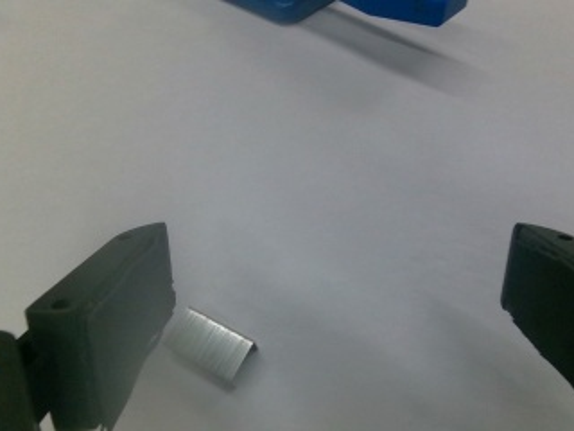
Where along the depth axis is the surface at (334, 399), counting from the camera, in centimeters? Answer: 10.8
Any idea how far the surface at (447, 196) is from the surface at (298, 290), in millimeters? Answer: 65
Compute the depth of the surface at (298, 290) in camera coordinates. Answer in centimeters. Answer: 12.7
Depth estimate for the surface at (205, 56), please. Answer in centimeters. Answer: 20.7
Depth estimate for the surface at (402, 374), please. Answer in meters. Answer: 0.109
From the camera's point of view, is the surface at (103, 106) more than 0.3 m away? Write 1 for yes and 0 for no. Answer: 0
